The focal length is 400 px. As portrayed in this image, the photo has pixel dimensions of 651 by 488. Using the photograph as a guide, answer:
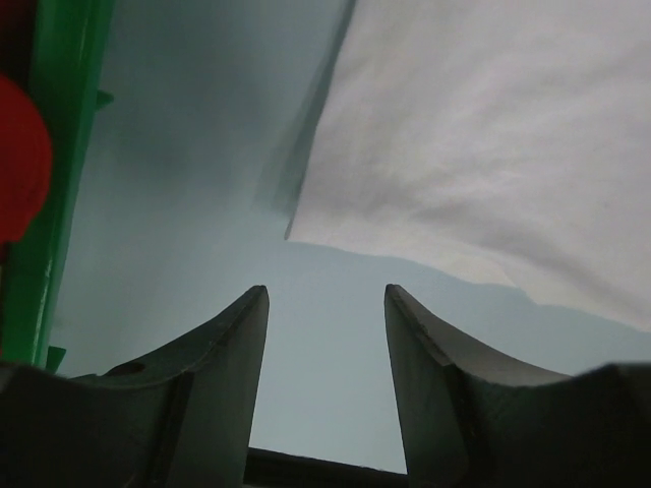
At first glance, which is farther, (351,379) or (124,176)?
(351,379)

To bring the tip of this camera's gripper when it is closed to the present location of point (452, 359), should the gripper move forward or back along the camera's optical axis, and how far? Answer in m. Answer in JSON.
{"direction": "back", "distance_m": 0.069}

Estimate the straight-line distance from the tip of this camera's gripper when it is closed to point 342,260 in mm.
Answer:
53

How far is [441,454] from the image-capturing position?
7.8 centimetres

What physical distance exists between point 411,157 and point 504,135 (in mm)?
45

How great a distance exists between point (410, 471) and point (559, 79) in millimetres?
170

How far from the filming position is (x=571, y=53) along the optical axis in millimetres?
168

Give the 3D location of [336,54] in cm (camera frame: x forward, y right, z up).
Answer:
(15.4, 0.3, 7.5)

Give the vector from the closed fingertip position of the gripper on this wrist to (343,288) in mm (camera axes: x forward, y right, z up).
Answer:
(60, 9, -4)

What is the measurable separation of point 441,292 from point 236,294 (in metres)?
0.11

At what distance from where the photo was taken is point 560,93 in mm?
177

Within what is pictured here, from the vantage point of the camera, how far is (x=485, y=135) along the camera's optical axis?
18.0 centimetres

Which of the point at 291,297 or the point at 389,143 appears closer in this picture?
the point at 389,143

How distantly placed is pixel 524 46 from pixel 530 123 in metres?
0.03

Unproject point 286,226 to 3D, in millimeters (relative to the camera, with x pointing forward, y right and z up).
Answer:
(187, -20, 10)

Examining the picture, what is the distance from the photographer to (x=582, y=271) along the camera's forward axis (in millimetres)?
237

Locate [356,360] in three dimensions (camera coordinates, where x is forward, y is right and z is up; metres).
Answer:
(0.239, 0.017, -0.068)

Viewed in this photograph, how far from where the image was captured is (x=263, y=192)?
0.18 meters

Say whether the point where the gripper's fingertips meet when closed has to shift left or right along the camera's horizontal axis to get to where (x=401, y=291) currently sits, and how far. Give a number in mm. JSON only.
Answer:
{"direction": "right", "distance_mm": 27}

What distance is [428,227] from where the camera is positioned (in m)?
0.20

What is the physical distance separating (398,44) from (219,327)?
0.12 metres

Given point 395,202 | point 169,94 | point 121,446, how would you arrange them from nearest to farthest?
point 121,446 < point 169,94 < point 395,202

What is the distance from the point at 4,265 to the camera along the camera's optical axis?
11.4 centimetres

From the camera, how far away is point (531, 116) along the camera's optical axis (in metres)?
0.18

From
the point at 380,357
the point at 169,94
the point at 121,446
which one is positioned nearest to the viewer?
the point at 121,446

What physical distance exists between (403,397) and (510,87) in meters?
0.14
